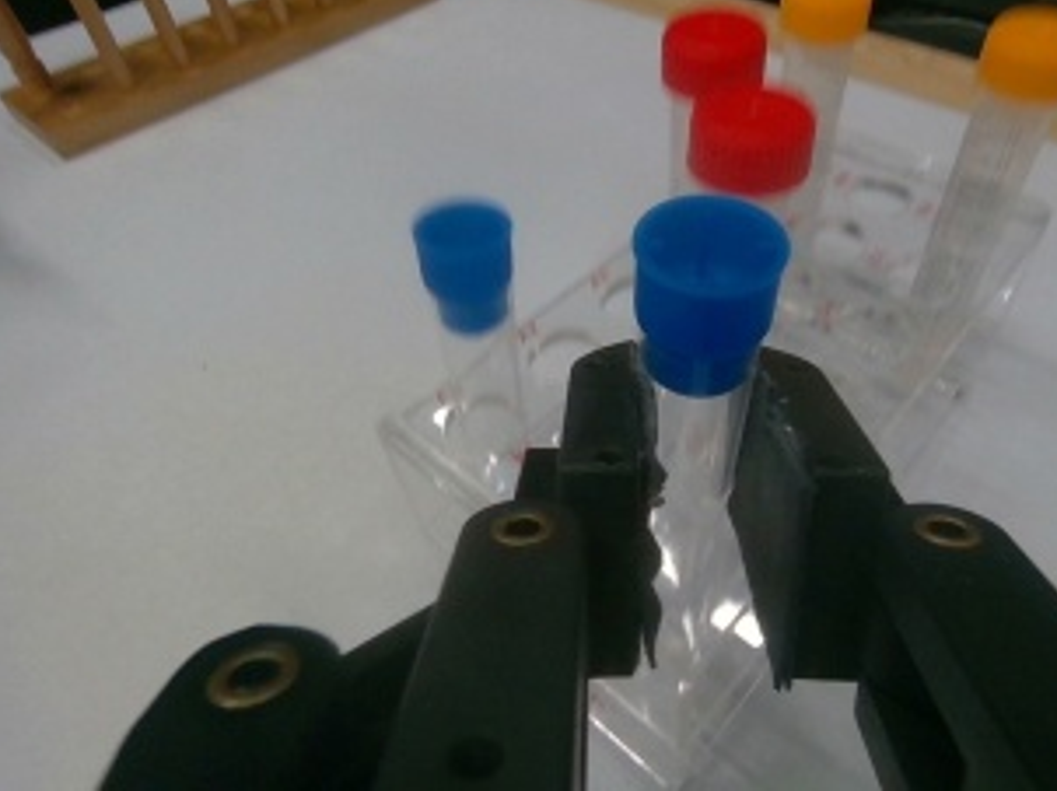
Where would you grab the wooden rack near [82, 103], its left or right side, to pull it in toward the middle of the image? right
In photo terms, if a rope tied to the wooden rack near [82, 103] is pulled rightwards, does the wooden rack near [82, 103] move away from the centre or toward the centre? toward the centre
